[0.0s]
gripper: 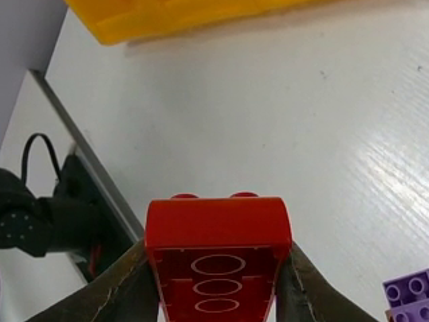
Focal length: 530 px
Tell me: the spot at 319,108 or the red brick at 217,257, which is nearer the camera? red brick at 217,257
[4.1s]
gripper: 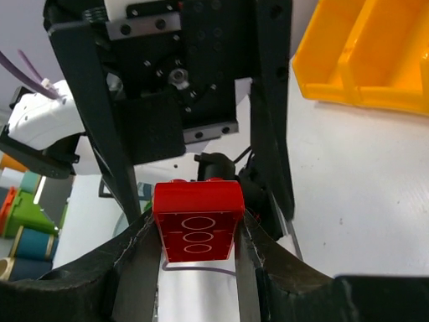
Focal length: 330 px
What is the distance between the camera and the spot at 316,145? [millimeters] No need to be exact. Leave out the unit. 548
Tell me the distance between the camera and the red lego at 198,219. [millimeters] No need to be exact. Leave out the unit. 125
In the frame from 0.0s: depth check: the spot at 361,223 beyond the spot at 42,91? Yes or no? no
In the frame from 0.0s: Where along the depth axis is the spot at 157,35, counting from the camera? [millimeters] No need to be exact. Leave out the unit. 558
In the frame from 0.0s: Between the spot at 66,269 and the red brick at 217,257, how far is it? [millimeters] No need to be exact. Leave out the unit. 595
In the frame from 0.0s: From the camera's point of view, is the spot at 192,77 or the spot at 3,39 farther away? spot at 3,39
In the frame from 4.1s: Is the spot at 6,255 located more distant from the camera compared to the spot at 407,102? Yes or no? yes
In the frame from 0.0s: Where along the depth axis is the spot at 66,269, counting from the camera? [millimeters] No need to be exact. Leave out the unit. 678
